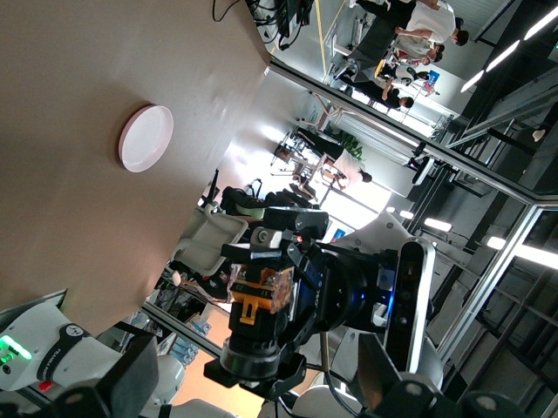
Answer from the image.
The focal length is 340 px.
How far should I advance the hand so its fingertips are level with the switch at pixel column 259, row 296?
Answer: 7.5 centimetres.
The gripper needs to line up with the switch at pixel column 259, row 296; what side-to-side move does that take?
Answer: Left 0.6 centimetres.
